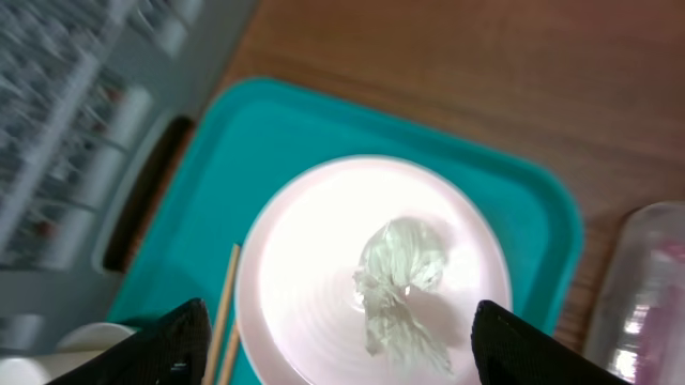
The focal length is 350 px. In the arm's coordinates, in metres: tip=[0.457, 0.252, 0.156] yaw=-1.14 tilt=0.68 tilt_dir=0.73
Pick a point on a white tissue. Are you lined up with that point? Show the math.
White tissue: at (402, 255)
Spot straight below the gripper: (391, 288)
Error right in the image ~ 0.009 m
Error up in the image ~ 0.022 m
Image right, in the arm's axes = (cos(yaw), sin(yaw)) = (cos(-1.14), sin(-1.14)) = (0.418, -0.909)
Image up, in the arm's axes = (-sin(yaw), cos(yaw)) = (0.909, 0.418)
Move = error right * image right + error up * image up = 0.009 * (0.418, -0.909) + 0.022 * (0.909, 0.418) = (0.024, 0.001) m
New position = tip + move = (0.457, 0.252) + (0.024, 0.001) = (0.481, 0.253) m
Length of the move = sqrt(0.024**2 + 0.001**2) = 0.024 m
Lined up (within 0.02 m)? 0.024 >= 0.02, so no
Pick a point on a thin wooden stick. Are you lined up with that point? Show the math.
Thin wooden stick: at (225, 304)
Spot straight below the gripper: (391, 288)
Error right in the image ~ -0.132 m
Error up in the image ~ -0.016 m
Image right, in the arm's axes = (cos(yaw), sin(yaw)) = (cos(-1.14), sin(-1.14)) = (0.418, -0.909)
Image up, in the arm's axes = (-sin(yaw), cos(yaw)) = (0.909, 0.418)
Move = error right * image right + error up * image up = -0.132 * (0.418, -0.909) + (-0.016) * (0.909, 0.418) = (-0.070, 0.113) m
New position = tip + move = (0.457, 0.252) + (-0.070, 0.113) = (0.387, 0.365) m
Length of the move = sqrt((-0.070)**2 + 0.113**2) = 0.133 m
Lined up (within 0.02 m)? 0.133 >= 0.02, so no
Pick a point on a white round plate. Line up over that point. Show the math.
White round plate: at (298, 301)
Spot straight below the gripper: (391, 288)
Error right in the image ~ -0.069 m
Error up in the image ~ -0.011 m
Image right, in the arm's axes = (cos(yaw), sin(yaw)) = (cos(-1.14), sin(-1.14)) = (0.418, -0.909)
Image up, in the arm's axes = (-sin(yaw), cos(yaw)) = (0.909, 0.418)
Move = error right * image right + error up * image up = -0.069 * (0.418, -0.909) + (-0.011) * (0.909, 0.418) = (-0.039, 0.058) m
New position = tip + move = (0.457, 0.252) + (-0.039, 0.058) = (0.418, 0.310) m
Length of the move = sqrt((-0.039)**2 + 0.058**2) = 0.070 m
Lined up before moving (within 0.02 m)? 0.070 >= 0.02, so no
